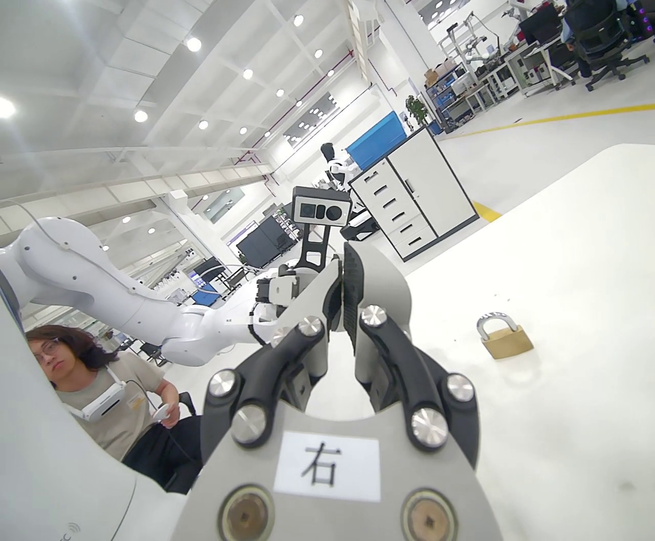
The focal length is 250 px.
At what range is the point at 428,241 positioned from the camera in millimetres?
1769

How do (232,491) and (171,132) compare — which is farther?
(171,132)

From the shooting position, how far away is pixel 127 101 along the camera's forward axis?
10.098 feet

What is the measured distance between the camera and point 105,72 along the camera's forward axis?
101.95 inches

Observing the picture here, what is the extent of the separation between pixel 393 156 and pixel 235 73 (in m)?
3.95

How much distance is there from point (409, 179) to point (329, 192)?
1509mm

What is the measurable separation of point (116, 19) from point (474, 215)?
4.00m

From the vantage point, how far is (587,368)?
198mm

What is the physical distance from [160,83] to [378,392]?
4616mm

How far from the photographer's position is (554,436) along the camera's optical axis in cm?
17.6

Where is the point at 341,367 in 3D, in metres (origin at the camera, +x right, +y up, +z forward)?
(0.023, -0.220, 0.461)

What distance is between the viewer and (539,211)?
0.42 metres

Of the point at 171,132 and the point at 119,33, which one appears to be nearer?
the point at 119,33

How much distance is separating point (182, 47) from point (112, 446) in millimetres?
4249

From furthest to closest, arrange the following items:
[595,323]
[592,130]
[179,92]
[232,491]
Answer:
1. [179,92]
2. [592,130]
3. [595,323]
4. [232,491]

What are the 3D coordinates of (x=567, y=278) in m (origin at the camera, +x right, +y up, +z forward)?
(0.291, -0.034, 0.284)

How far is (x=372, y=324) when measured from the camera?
3.29 inches

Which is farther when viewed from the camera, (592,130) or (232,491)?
(592,130)

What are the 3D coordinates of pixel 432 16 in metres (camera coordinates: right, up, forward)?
(2.134, 4.904, 4.824)

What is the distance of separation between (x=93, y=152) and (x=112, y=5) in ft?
6.48

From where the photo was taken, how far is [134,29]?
245.7 centimetres

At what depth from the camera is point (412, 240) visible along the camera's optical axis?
1762mm

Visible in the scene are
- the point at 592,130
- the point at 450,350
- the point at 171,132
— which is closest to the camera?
the point at 450,350
